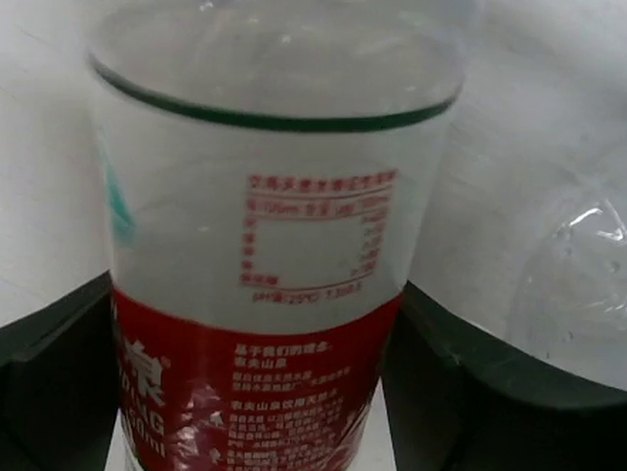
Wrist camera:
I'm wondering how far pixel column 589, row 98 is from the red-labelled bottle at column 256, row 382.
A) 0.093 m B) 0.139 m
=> A) 0.093 m
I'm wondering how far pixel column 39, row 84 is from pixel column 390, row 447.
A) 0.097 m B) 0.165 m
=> B) 0.165 m
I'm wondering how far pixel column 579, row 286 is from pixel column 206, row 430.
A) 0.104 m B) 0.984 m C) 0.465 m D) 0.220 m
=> A) 0.104 m
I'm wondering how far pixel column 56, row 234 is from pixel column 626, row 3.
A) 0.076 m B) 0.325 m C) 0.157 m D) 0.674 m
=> C) 0.157 m
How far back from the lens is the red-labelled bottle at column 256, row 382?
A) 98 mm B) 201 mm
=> A) 98 mm
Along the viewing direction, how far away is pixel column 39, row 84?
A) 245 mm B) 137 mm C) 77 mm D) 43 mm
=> B) 137 mm
